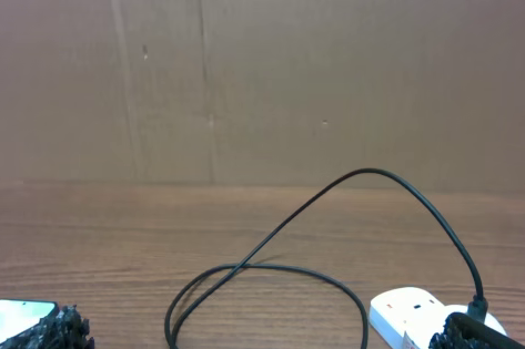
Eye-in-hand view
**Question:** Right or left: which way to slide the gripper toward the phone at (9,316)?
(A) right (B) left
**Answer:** (B) left

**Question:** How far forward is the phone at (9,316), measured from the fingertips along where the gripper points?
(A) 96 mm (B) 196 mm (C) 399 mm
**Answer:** (B) 196 mm

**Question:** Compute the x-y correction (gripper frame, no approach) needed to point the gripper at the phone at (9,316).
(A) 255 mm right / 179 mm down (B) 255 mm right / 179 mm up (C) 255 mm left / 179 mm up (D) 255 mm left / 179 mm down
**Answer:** (D) 255 mm left / 179 mm down

